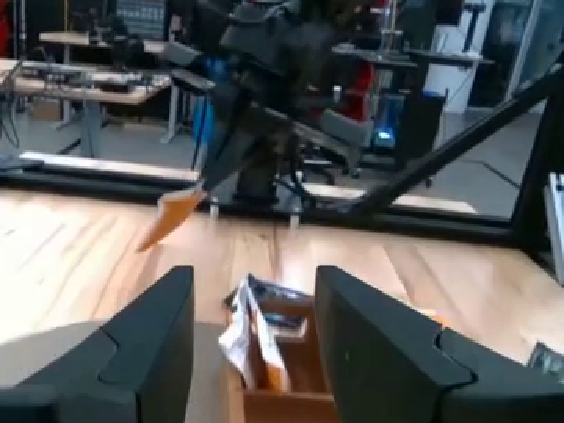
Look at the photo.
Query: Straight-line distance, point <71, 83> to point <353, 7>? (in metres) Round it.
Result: 1.75 m
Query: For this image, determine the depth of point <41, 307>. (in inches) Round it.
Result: 16 in
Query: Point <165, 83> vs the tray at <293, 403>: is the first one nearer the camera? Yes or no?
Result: no
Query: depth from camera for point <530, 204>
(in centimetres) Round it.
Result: 70 cm
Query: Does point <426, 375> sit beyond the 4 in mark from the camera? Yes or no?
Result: no
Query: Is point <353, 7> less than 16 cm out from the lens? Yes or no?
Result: no
